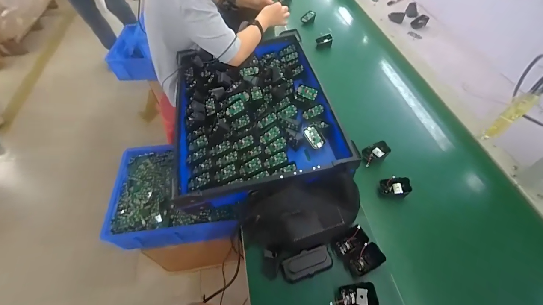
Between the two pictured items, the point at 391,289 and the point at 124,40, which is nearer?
the point at 391,289

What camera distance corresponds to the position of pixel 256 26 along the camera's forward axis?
0.909 m

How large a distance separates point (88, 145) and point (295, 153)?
1596mm

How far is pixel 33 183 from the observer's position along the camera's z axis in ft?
5.027

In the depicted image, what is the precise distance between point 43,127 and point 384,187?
7.064 ft

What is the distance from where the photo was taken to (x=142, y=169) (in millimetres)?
1012

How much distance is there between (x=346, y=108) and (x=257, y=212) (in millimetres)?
1531

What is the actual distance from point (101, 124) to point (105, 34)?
0.809 metres

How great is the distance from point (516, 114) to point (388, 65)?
1.446 metres

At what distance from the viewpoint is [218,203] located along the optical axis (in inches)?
24.73

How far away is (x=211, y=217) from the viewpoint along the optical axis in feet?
2.943

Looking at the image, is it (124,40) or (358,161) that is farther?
(124,40)

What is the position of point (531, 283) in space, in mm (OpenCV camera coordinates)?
(616, 312, 609)

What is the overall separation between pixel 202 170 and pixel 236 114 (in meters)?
0.200

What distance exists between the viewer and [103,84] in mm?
1880

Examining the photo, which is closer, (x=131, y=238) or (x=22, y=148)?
(x=131, y=238)

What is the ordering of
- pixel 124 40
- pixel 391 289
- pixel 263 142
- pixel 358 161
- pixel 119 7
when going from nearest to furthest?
pixel 391 289 → pixel 358 161 → pixel 263 142 → pixel 124 40 → pixel 119 7

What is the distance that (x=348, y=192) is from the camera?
0.575 m

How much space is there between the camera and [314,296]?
0.518m

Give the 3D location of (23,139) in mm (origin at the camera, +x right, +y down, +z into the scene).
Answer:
(-1629, -86, 1689)

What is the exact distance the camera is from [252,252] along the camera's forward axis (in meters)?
0.573

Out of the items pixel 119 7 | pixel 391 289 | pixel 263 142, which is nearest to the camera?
pixel 391 289

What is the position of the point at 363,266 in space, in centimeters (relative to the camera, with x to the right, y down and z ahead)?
(18.9, 23.6, 53.0)
